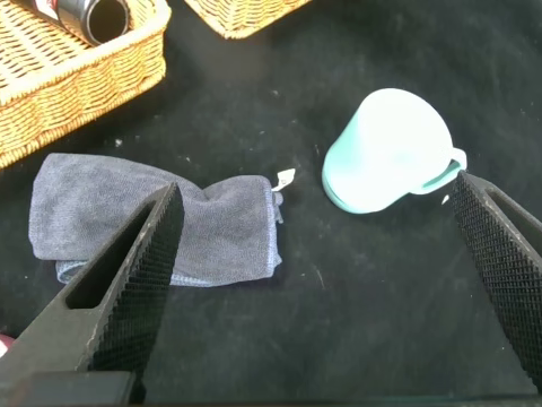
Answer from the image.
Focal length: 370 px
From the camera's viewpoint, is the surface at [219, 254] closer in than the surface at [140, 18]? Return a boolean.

true

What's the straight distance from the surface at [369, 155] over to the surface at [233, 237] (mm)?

115 mm

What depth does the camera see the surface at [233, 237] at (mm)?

250 mm

